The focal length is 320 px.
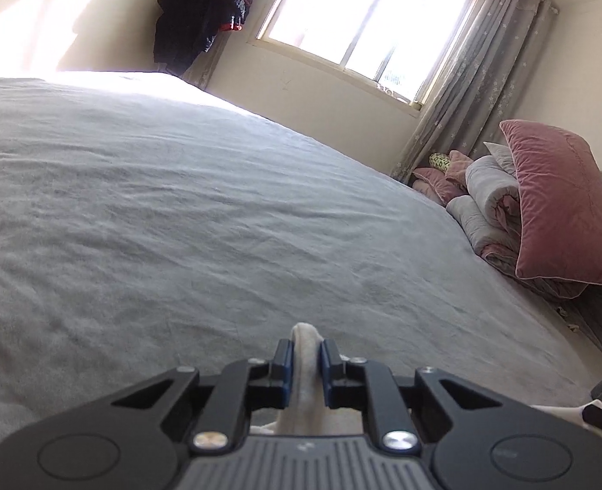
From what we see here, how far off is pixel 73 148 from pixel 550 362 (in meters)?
0.815

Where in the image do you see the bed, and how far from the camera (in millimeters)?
(178,224), 300 millimeters

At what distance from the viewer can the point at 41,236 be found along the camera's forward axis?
190 mm

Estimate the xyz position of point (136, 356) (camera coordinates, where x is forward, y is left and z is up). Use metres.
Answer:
(0.157, 0.092, -0.060)

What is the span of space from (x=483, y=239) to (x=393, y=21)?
6.902ft

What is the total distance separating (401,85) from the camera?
7.472 ft

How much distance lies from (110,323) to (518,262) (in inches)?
35.91

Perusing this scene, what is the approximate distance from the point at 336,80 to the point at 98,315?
7.917ft

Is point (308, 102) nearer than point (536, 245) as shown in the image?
No

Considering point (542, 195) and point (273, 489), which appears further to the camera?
point (542, 195)

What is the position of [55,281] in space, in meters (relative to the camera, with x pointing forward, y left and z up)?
(0.166, 0.160, -0.020)

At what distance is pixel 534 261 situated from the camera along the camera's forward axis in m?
0.703

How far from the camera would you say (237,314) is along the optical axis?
8.99 inches

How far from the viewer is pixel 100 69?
4.880 ft

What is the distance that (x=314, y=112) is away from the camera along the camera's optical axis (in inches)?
89.51

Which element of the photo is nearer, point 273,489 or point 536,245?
point 273,489

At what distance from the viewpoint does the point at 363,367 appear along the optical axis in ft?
0.324

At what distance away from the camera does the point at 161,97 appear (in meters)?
0.873
